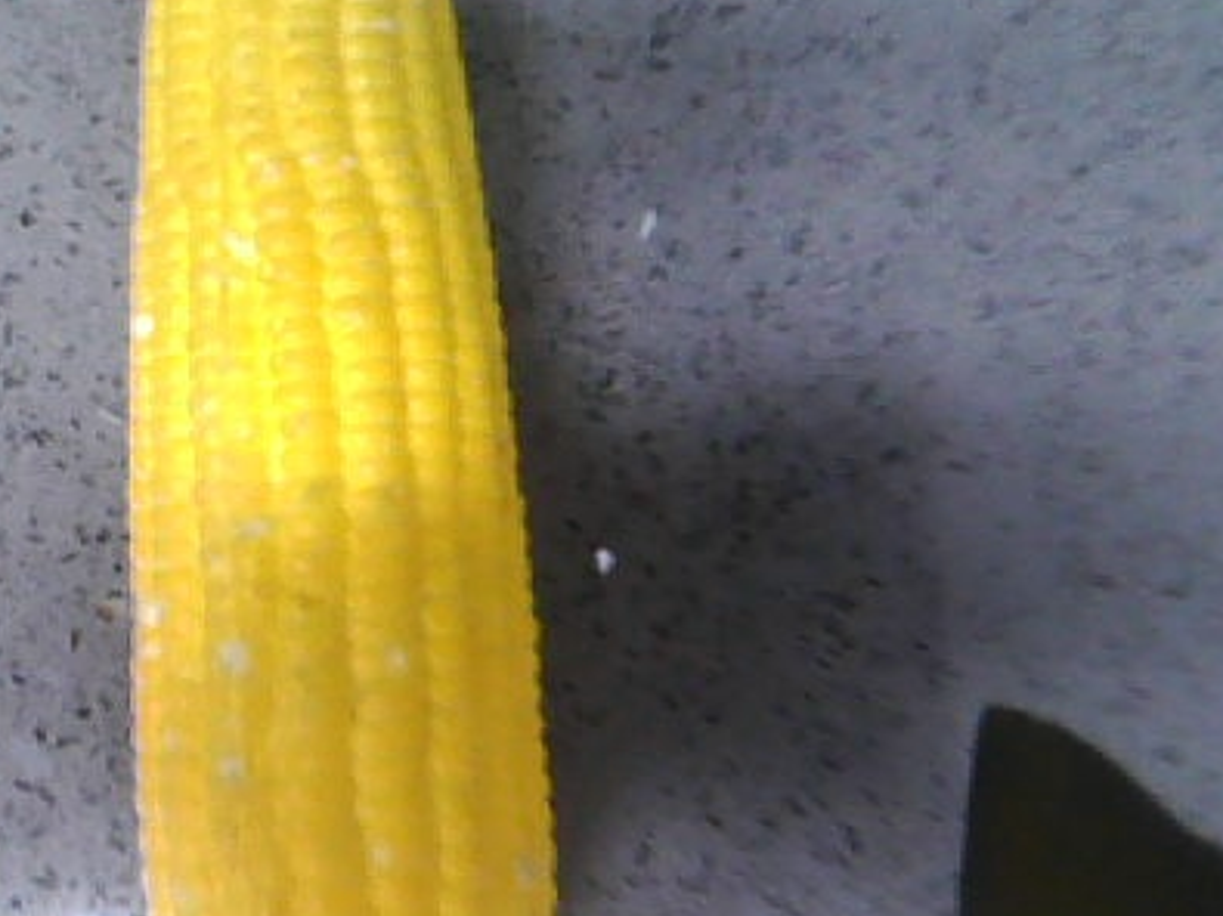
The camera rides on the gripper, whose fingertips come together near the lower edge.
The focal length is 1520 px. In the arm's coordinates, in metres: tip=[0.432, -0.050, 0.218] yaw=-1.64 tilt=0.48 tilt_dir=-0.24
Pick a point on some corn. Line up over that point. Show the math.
Corn: at (339, 682)
Spot straight below the gripper: (437, 802)
Gap right in the picture ≈ -0.011 m
Gap up in the picture ≈ 0.014 m
Picture right, in the arm's axes = (cos(yaw), sin(yaw)) = (cos(-1.64), sin(-1.64)) = (-0.069, -0.998)
Picture up, in the arm's axes = (-sin(yaw), cos(yaw)) = (0.998, -0.069)
Move = gap right · picture right + gap up · picture up = -0.011 · (-0.069, -0.998) + 0.014 · (0.998, -0.069) = (0.015, 0.010) m
Target = tip + move = (0.432, -0.050) + (0.015, 0.010) = (0.447, -0.040) m
Distance to move = √(0.015² + 0.010²) = 0.018 m
Lined up before the move (within 0.02 m)? 0.018 < 0.02, so yes
